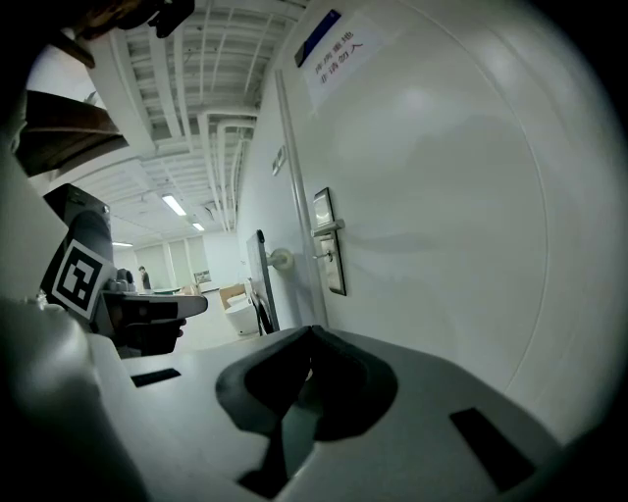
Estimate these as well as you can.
> What's the z-distance of the spot at column 229, row 199 from the camera?
2.61 meters
> Looking at this photo, what's the depth of the spot at column 237, row 297?
2.89 meters
> depth from camera for the spot at column 394, row 227
0.27 meters
> Of the spot at column 248, row 138 and the spot at column 340, row 155, which has the smaller depth?
the spot at column 340, row 155
